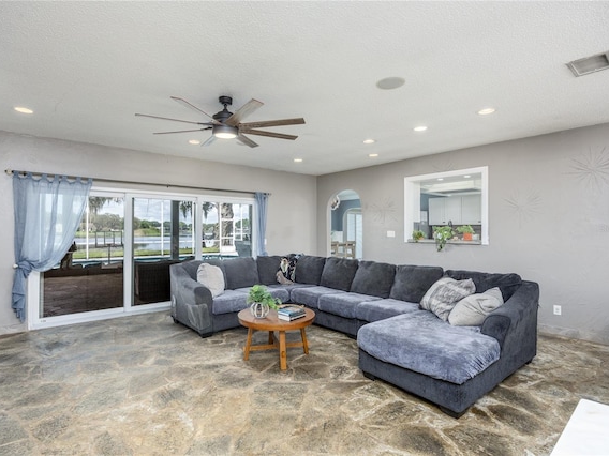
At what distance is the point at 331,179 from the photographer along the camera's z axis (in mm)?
7556

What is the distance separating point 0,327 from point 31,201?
1.65 meters

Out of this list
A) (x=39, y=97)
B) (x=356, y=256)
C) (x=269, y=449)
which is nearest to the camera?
(x=269, y=449)

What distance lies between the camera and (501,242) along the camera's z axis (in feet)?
16.2

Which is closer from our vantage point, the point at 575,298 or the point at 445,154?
the point at 575,298

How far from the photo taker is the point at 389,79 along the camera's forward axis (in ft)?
9.45

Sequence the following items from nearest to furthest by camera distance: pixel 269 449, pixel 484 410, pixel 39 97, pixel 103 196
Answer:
1. pixel 269 449
2. pixel 484 410
3. pixel 39 97
4. pixel 103 196

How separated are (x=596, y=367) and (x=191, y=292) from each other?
4.33 metres

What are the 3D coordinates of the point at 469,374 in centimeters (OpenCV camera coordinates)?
(115, 102, 238)

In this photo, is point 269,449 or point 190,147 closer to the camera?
point 269,449

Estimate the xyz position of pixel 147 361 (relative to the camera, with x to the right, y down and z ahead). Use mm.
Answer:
(-1607, 1363, 3382)

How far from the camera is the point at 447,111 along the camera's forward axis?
3.67 metres

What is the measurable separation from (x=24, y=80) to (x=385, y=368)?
3.94 metres

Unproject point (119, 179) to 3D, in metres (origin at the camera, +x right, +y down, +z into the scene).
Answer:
(-2.85, -0.75, 5.09)

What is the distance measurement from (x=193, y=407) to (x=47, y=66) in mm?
2875

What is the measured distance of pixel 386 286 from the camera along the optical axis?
439cm

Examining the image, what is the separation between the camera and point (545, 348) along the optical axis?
3.89 m

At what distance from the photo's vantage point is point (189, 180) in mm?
5845

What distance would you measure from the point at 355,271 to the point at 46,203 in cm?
438

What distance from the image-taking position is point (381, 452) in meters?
2.04

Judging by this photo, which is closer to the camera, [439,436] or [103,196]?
[439,436]

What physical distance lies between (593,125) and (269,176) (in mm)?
5088

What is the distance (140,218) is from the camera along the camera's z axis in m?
5.36
